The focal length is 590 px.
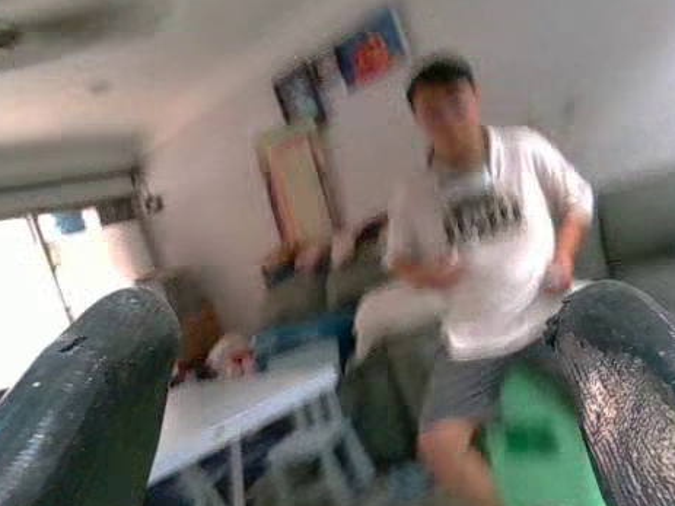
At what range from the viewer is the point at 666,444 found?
67 mm

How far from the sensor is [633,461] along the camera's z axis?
72mm

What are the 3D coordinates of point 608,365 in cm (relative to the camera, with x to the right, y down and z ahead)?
(3.8, 1.6, 8.0)

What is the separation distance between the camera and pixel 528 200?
1.30 meters

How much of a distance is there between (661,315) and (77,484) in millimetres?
77

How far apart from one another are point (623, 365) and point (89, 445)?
0.07 metres

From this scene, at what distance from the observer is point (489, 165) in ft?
4.19

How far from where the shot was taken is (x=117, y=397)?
7.3 cm

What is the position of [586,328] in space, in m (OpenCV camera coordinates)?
(0.038, 0.012, 0.088)

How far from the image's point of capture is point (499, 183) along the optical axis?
1278 millimetres

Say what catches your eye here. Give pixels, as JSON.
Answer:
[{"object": "person", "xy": [480, 290]}]

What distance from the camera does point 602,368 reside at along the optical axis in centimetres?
8.1

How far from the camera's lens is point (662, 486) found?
68 mm

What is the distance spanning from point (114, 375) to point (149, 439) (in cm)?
1.5
